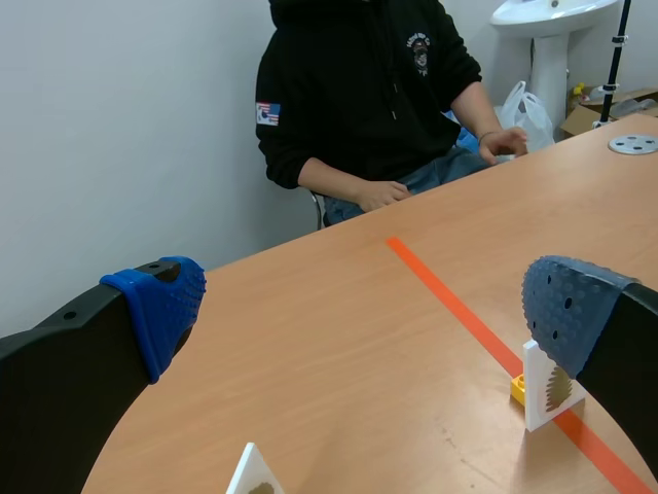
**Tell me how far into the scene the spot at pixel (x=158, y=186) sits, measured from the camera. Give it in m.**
0.905

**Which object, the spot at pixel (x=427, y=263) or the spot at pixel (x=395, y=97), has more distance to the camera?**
spot at pixel (x=395, y=97)

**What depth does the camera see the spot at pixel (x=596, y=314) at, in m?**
0.083

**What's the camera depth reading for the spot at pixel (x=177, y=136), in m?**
0.896

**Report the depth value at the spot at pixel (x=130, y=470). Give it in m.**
0.383

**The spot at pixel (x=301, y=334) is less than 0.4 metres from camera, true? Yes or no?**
no

